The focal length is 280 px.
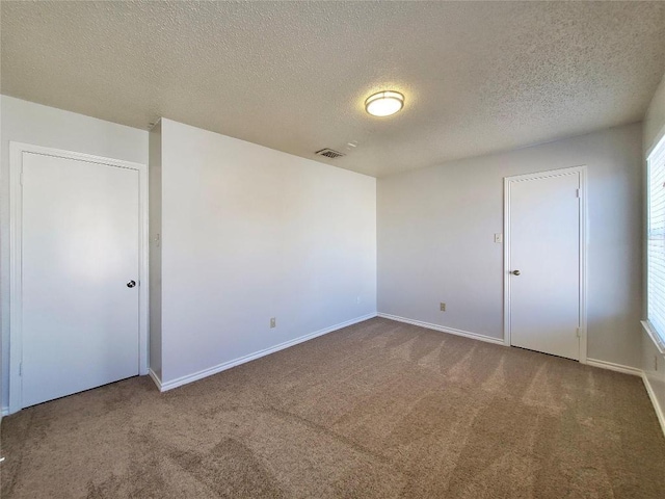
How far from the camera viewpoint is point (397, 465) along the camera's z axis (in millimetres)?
1699

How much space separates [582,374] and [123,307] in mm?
4699

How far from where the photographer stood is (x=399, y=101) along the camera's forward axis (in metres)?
2.22

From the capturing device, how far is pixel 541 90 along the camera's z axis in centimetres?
216

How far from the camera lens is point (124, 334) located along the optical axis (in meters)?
2.80

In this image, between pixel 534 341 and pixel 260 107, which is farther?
pixel 534 341

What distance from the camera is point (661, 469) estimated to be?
1646mm

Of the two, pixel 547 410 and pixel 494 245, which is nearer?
pixel 547 410

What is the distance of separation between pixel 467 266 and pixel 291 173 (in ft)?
9.18

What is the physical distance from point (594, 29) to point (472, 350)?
316 centimetres

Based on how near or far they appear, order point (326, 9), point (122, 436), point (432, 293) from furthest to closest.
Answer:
point (432, 293)
point (122, 436)
point (326, 9)

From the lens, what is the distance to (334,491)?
5.00ft

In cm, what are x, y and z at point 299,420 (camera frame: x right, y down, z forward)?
(-25, 131, 214)

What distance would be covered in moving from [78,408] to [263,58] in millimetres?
3089

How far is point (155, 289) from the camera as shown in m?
2.79

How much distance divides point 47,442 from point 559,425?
3636 mm

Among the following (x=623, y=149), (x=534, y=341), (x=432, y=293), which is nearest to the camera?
(x=623, y=149)

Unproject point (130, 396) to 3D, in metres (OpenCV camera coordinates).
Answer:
(-1.81, 1.32, 2.50)

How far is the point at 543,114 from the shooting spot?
2572 mm

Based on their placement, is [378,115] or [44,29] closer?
[44,29]

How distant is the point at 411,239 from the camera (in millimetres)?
4586

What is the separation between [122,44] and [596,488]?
12.1 feet

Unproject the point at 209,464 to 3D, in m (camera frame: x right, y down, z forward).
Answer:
(-0.76, 1.32, 1.72)
